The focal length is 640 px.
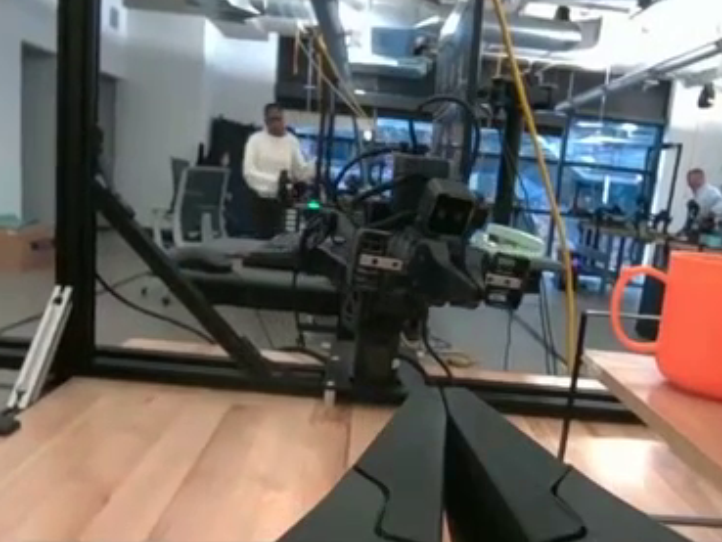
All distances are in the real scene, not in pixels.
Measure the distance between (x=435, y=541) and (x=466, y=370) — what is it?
0.821 m

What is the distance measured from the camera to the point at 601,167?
5.041 m

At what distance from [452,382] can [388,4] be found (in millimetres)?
4744

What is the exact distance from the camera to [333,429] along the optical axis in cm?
67.5

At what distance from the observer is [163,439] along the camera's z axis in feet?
2.013

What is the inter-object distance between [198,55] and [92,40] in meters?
4.723

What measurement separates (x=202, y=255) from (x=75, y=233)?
1.629ft

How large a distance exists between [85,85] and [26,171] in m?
5.018

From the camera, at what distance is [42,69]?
5126 millimetres

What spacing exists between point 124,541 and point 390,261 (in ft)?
1.053

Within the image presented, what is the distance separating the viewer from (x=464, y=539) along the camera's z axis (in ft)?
0.281

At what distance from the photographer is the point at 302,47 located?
16.872ft

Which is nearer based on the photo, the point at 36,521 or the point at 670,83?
the point at 36,521

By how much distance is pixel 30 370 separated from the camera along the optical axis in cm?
68.3

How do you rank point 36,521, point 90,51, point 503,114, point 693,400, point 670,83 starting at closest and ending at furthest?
point 693,400, point 36,521, point 90,51, point 503,114, point 670,83

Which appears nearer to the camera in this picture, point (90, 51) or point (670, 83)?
point (90, 51)

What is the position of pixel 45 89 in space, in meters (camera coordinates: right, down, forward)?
(-2.447, -1.412, 5.125)

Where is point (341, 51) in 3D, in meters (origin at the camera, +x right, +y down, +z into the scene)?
(-0.142, -1.671, 4.970)

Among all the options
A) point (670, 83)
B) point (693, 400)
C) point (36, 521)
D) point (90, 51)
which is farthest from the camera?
point (670, 83)

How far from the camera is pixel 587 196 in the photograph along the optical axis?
5.117 meters

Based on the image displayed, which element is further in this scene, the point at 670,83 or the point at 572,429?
the point at 670,83

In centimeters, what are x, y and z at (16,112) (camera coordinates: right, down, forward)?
(-259.5, -119.1, 496.9)

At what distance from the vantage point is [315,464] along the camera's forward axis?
0.588 metres
